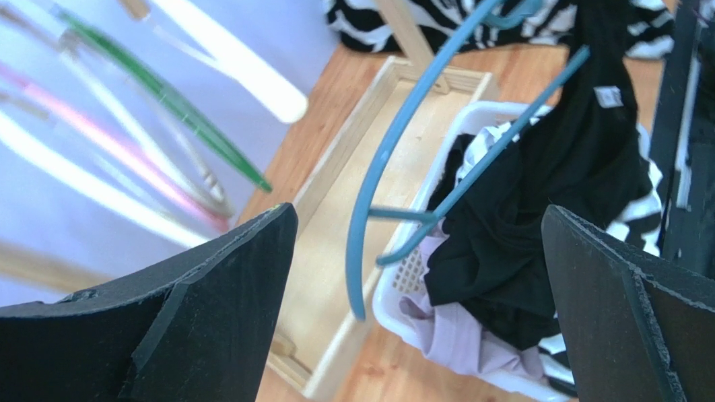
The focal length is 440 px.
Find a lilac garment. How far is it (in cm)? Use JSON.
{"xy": [458, 345], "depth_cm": 45.8}
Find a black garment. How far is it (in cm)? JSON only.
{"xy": [572, 167], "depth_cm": 42.6}
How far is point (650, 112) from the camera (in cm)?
65.7
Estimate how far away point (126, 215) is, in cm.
30.3
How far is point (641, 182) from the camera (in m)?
0.457
